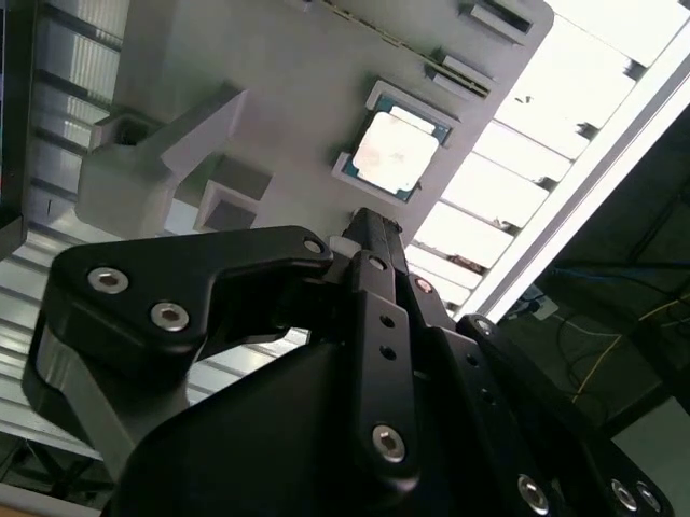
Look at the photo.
**Question:** What's the camera's distance to the spot at pixel (684, 159)?
A) 27.5 centimeters
B) 43.3 centimeters
C) 106.9 centimeters
D) 68.0 centimeters
**Answer:** C) 106.9 centimeters

**Question:** Distance, the spot at pixel (684, 159) to the spot at pixel (588, 377)?
A) 80.8 centimeters
B) 169.1 centimeters
**Answer:** A) 80.8 centimeters

**Question:** Which one's nearer, the spot at pixel (134, 54) or the spot at pixel (343, 379)?
A) the spot at pixel (134, 54)
B) the spot at pixel (343, 379)
**Answer:** B) the spot at pixel (343, 379)

**Question:** Let me know whether the spot at pixel (333, 349) is farther from the camera than 20 centimeters.
A) Yes
B) No
**Answer:** B) No

